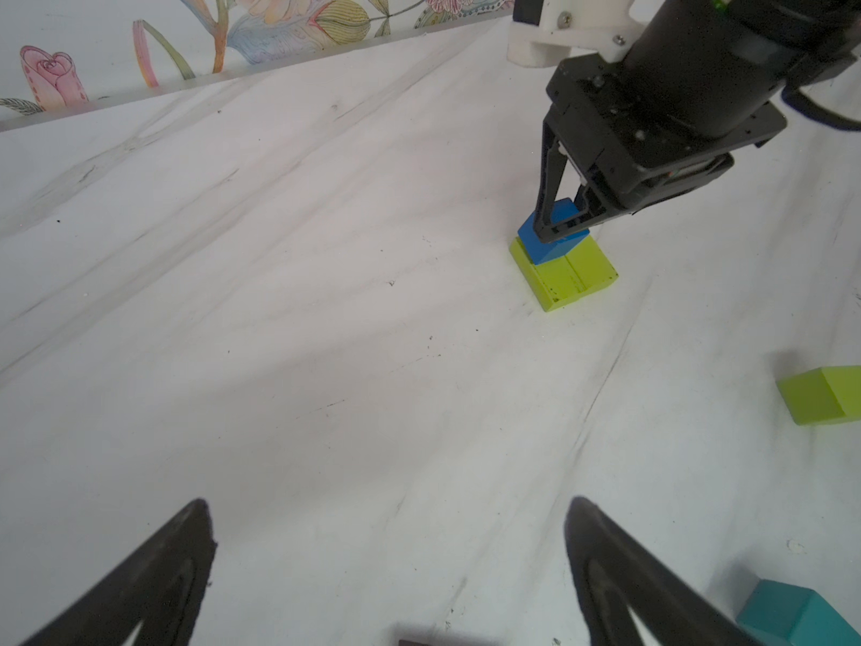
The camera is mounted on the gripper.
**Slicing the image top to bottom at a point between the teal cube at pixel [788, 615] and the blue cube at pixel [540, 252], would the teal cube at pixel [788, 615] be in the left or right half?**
right

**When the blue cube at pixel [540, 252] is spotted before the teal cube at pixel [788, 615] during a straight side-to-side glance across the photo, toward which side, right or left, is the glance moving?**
right

